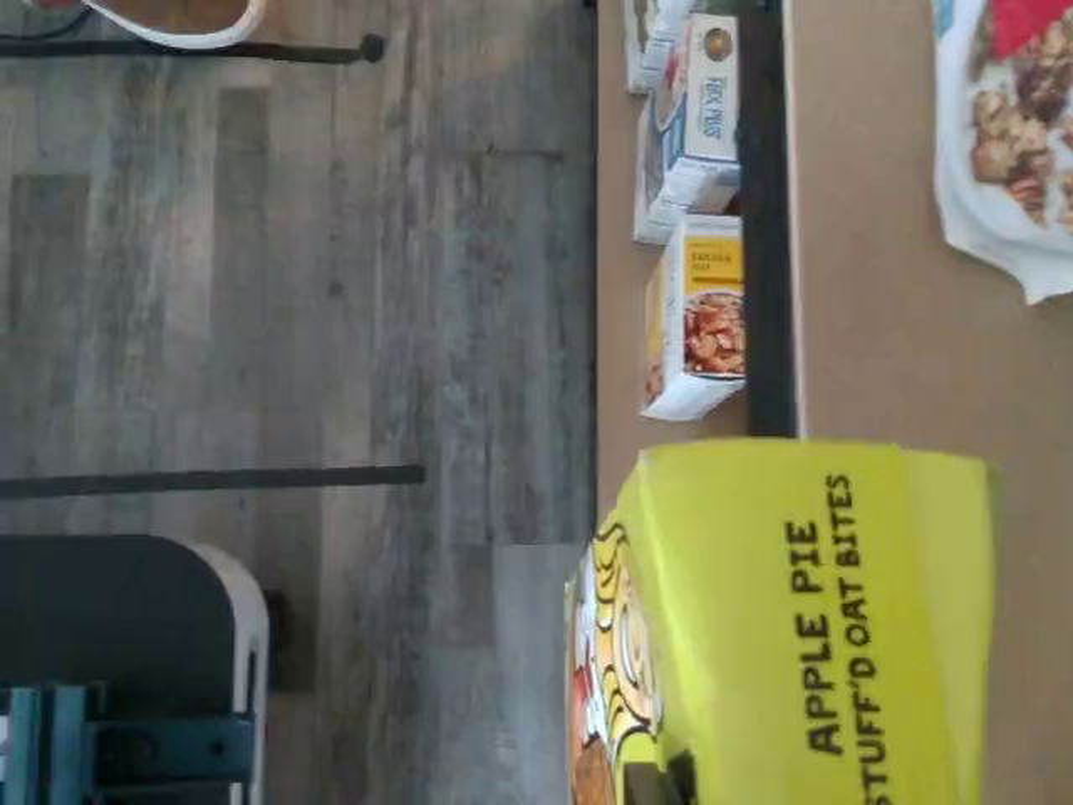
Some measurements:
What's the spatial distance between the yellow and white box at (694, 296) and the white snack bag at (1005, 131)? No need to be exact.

50 cm

